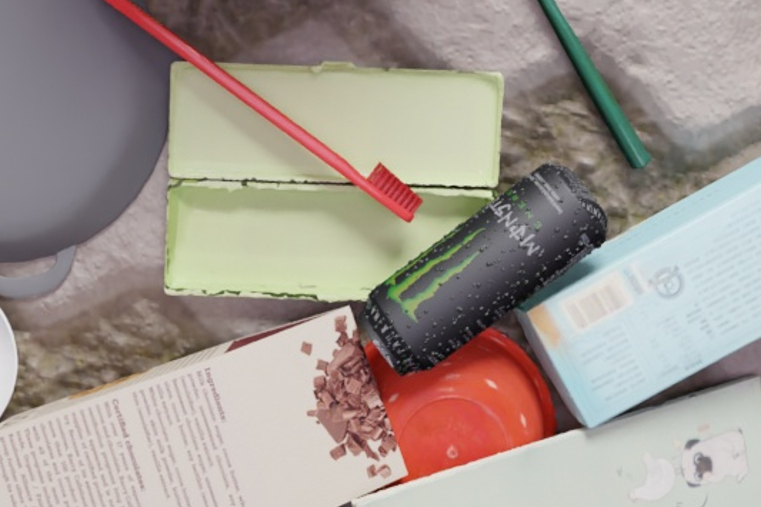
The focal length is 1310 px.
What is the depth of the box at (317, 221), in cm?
73.3
